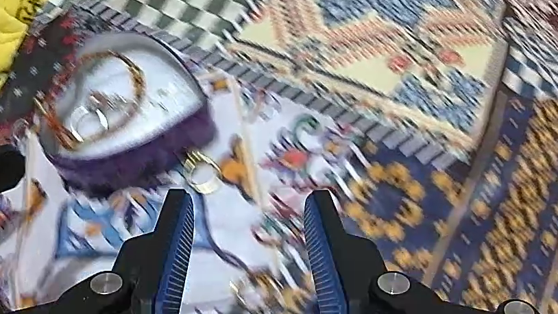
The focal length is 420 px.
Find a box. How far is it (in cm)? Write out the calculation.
Location: (147, 157)
Opposite edges: (53, 165), (184, 62)
Span in the image = sqrt((184 - 53)^2 + (165 - 62)^2) = 167 px
True span: about 9.7 cm
Depth = focal length * true span / span in the image = 420 * 9.7 / 167 = 24.4 cm
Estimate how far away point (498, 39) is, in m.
0.261
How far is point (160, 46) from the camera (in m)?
0.259
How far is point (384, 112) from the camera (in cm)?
22.9
